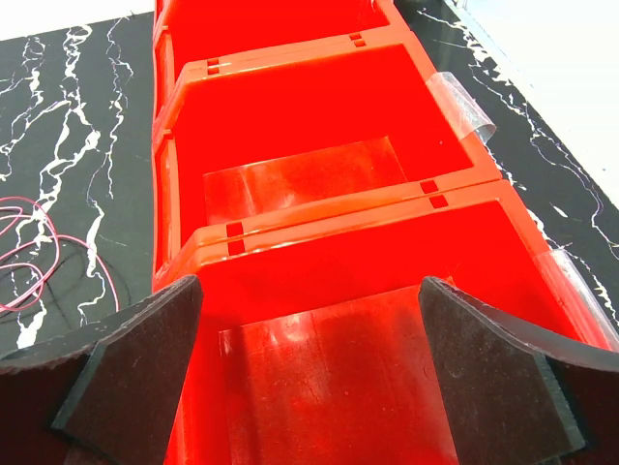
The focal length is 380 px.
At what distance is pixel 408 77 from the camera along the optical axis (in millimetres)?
227

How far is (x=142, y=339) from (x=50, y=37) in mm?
443

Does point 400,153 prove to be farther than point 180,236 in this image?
Yes

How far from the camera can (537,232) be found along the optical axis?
0.15 metres

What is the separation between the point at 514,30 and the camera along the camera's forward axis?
36.6 centimetres

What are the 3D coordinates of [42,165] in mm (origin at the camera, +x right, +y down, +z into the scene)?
(-217, -57, 300)

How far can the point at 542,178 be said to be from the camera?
266mm

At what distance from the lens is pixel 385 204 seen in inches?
6.49

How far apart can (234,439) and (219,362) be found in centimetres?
3.9

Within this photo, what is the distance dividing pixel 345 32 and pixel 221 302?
263 millimetres

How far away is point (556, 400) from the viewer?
0.07 m

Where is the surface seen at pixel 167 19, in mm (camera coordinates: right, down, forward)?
(-114, -170, 294)

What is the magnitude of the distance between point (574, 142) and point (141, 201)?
0.33 meters

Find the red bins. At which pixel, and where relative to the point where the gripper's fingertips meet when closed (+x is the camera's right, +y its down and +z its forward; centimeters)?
[319, 243], offset (0.4, -1.6, 1.3)

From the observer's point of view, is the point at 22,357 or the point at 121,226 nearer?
the point at 22,357

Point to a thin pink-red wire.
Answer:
[57,254]

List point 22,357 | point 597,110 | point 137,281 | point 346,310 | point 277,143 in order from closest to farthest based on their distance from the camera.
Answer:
point 22,357 → point 346,310 → point 137,281 → point 277,143 → point 597,110

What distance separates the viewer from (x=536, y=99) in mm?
308

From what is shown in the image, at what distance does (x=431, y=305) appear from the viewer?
5.36 inches
